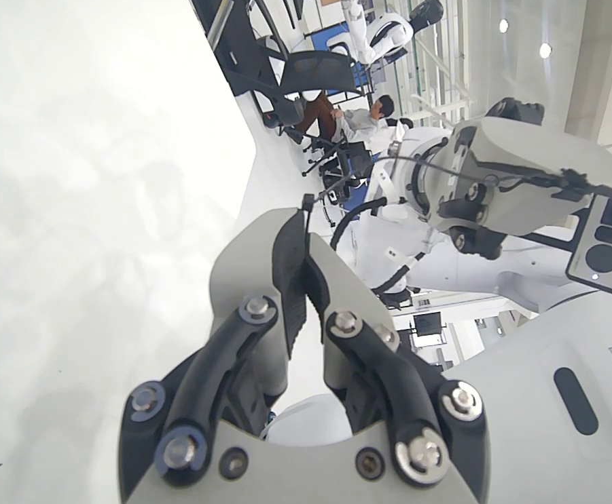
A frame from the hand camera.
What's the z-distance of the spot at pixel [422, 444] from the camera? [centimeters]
6.4 centimetres

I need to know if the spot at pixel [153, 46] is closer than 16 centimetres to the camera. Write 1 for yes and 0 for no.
0

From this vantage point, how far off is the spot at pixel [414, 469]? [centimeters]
6.2 centimetres

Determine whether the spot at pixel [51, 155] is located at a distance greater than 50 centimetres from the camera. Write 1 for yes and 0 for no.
0

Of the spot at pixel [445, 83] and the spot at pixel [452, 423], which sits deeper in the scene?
the spot at pixel [445, 83]

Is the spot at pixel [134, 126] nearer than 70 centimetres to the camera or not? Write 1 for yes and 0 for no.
1

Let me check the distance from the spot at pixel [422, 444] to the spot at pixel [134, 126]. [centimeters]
39.0 centimetres

